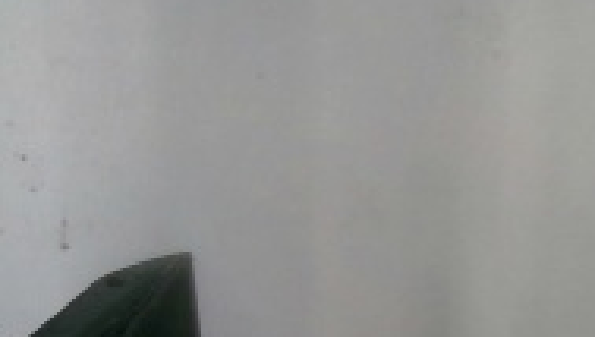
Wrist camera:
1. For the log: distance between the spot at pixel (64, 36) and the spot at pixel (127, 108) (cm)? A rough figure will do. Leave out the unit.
3
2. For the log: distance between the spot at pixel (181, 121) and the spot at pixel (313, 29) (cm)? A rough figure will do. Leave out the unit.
5
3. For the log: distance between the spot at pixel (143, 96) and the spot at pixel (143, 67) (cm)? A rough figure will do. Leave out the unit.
1
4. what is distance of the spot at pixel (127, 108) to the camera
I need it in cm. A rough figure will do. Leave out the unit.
24
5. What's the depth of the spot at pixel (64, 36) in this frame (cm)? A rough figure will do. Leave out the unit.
24
